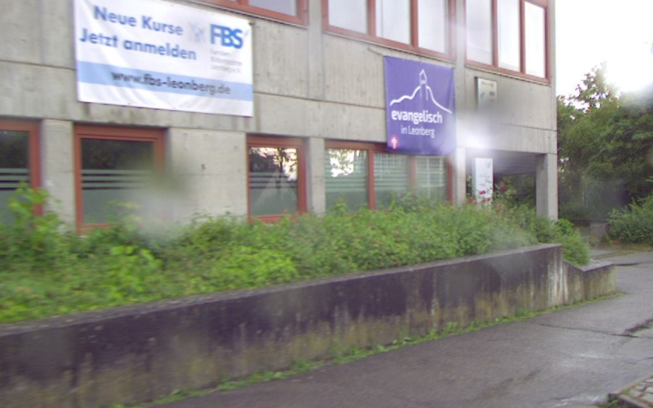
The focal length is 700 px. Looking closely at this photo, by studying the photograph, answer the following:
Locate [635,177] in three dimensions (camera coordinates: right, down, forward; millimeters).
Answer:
(11924, -994, 26749)

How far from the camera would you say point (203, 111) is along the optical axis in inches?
334

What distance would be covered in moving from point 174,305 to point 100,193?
2.89 metres

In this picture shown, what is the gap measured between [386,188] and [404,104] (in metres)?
1.37

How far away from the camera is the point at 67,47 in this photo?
286 inches

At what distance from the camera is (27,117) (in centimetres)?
703

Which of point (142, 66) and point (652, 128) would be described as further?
point (652, 128)

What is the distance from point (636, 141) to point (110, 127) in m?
23.9

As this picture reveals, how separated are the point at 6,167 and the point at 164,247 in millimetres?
1842

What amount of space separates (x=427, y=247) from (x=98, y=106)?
3.90 m

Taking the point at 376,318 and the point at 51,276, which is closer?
the point at 51,276

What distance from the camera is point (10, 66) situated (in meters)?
6.83

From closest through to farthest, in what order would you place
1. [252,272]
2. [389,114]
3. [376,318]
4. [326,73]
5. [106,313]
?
[106,313] < [252,272] < [376,318] < [326,73] < [389,114]

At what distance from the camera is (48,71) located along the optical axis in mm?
7121

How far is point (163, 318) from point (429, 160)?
7.95 m

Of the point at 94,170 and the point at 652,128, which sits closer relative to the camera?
the point at 94,170

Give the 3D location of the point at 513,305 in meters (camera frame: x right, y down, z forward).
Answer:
(2.42, 1.26, 8.94)

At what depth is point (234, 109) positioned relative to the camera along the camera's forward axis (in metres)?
8.82

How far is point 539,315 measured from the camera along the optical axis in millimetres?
8905

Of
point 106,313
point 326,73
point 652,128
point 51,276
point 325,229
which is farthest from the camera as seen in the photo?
point 652,128

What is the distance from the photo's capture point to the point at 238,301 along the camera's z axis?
5.60 meters

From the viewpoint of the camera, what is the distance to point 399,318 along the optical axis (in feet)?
23.6

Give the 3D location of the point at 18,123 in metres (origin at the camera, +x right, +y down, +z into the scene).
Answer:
(-3.02, -0.75, 6.97)
